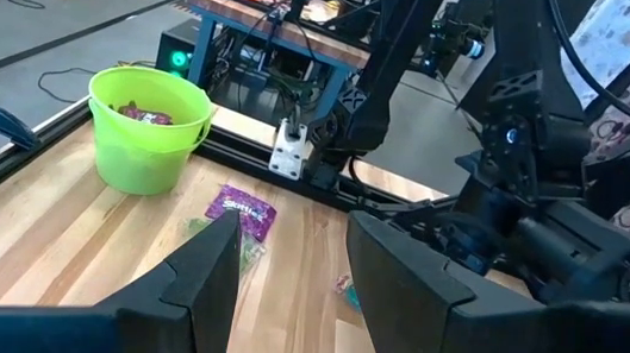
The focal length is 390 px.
the lime green bucket span across: 129mm
foreground pick, the lime green bucket vs the magenta-purple candy packet at pixel (232,200): the lime green bucket
